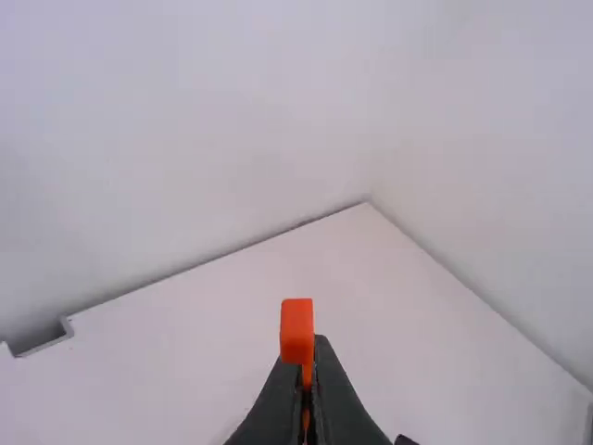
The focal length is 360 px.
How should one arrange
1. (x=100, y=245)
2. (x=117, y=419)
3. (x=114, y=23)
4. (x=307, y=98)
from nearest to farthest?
1. (x=114, y=23)
2. (x=117, y=419)
3. (x=100, y=245)
4. (x=307, y=98)

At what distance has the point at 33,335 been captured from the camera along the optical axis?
1.508 feet

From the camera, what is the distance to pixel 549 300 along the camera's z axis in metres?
0.784

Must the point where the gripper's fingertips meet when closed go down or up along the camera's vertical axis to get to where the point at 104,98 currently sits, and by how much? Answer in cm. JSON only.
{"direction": "up", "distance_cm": 16.1}

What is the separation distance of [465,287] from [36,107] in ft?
2.930

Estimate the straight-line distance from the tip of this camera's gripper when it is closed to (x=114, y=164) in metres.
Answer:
0.396

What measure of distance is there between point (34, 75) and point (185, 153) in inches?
7.34

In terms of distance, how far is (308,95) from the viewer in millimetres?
572

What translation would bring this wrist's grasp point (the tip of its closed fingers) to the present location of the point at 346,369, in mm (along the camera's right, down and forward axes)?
(68, 197, 488)

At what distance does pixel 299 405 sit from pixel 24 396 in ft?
1.592

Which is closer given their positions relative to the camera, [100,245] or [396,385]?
[100,245]

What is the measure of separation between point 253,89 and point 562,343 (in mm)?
831

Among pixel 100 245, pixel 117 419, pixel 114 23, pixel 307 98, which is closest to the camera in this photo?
pixel 114 23

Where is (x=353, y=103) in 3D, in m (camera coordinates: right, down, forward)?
(0.092, -0.230, 0.677)

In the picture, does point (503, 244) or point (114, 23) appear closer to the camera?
point (114, 23)

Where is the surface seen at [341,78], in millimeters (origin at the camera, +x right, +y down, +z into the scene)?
(61, -246, 600)

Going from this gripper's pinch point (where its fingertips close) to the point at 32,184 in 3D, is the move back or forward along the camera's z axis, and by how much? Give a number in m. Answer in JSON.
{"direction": "forward", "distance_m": 0.264}

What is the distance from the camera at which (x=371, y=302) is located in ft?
2.374

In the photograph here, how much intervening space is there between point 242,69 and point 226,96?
0.039m

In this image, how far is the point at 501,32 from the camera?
2.366 ft

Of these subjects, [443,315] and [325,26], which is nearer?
[325,26]

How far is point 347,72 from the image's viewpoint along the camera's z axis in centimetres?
60.3

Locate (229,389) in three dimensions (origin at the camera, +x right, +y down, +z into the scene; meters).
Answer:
(-0.102, 0.223, 0.489)

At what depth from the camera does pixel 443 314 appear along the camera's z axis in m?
0.779

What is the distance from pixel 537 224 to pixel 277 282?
56.5 cm

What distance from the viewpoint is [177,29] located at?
363mm

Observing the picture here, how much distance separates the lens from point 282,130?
580 millimetres
